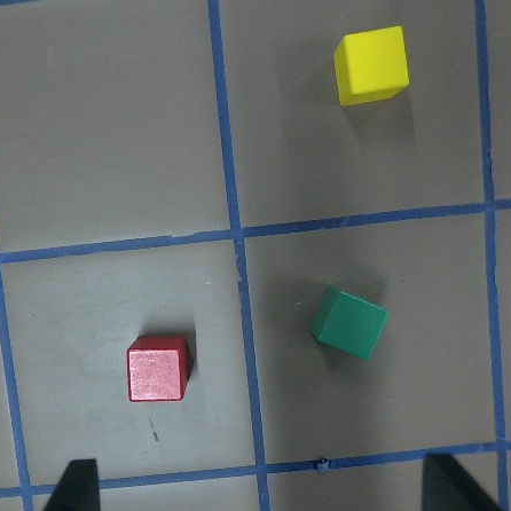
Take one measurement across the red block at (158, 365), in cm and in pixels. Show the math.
Physical size ≈ 5.9 cm
Edge pixels: (158, 337), (158, 400)
Size in the image = 400 − 337 = 63 px
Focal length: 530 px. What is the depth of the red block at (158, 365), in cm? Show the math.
Depth = focal length × physical size / size in the image = 530 × 5.9 / 63 = 49.6 cm
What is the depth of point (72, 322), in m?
0.522
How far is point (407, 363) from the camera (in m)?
0.520
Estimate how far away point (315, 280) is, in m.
0.514
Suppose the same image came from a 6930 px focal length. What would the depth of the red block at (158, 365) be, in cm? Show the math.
Depth = focal length × physical size / size in the image = 6930 × 5.9 / 63 = 649.0 cm
